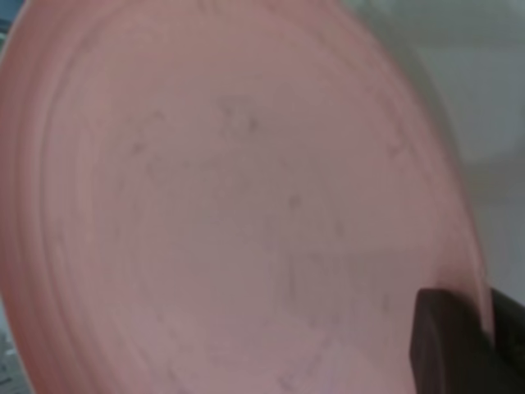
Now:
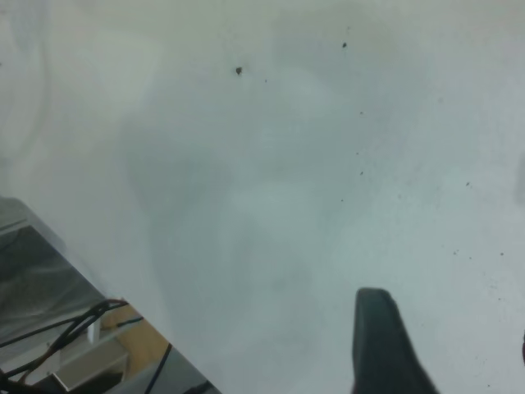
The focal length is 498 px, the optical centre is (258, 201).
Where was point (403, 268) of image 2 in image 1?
out of view
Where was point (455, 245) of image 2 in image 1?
out of view
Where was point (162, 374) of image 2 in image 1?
out of view
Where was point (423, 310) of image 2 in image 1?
out of view
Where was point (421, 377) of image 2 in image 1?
on the gripper
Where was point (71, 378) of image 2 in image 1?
out of view
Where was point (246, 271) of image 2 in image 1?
out of view
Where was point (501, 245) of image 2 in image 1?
out of view
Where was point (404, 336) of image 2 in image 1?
on the gripper
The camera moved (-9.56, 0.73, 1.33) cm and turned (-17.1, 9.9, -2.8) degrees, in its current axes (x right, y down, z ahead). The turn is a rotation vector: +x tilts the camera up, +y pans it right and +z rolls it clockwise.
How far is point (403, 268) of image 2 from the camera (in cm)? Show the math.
Same point in image 1: out of view, so can't triangulate
Depth ≈ 24.2 cm
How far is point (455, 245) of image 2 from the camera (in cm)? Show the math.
Same point in image 1: out of view, so can't triangulate
Depth ≈ 22.2 cm
